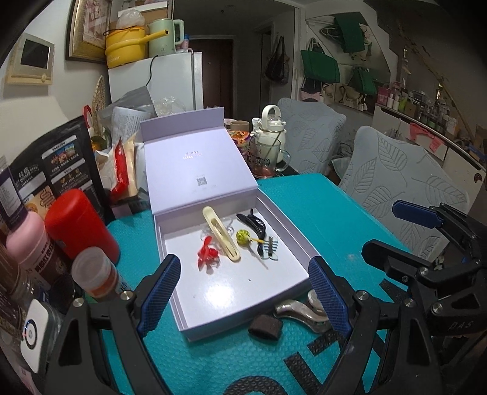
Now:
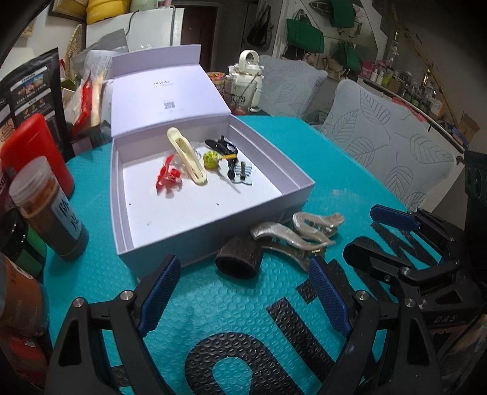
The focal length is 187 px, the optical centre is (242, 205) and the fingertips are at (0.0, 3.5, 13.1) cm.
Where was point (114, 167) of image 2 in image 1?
[159, 243]
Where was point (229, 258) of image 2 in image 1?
[258, 330]
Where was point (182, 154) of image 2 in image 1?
[217, 233]
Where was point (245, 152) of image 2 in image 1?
[272, 225]
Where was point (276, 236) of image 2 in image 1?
[294, 311]
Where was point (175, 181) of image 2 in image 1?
[214, 260]
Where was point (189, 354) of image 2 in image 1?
[226, 389]
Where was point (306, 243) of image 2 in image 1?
[316, 316]
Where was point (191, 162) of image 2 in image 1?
[226, 242]
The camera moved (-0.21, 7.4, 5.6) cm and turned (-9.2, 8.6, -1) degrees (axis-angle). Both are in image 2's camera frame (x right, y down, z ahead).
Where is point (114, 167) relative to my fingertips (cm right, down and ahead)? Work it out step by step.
Match in image 1: (159, 243)
Lens distortion: too large to triangulate
Depth ≈ 20.5 cm
Right of the camera ≈ -17.2 cm
Down from the camera ≈ -5.2 cm
Offset = (right, down, depth) − fingertips = (-17.2, -5.2, 20.5) − (0.0, 3.5, 13.1) = (-17.2, -8.7, 7.4) cm
Between the fingers? no
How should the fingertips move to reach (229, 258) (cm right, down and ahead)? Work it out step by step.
Match in image 1: (258, 330)
Lens distortion: too large to triangulate
Depth ≈ 15.4 cm
Right of the camera = (x − centre x) × depth ÷ focal length = (229 − 242) × 15.4 ÷ 187 = -1.1 cm
Down from the camera = (y − centre y) × depth ÷ focal length = (258 − 205) × 15.4 ÷ 187 = 4.4 cm
Offset = (right, down, depth) − fingertips = (-1.1, 4.4, 15.4) − (0.0, 3.5, 13.1) = (-1.1, 0.9, 2.3) cm
Between the fingers? no
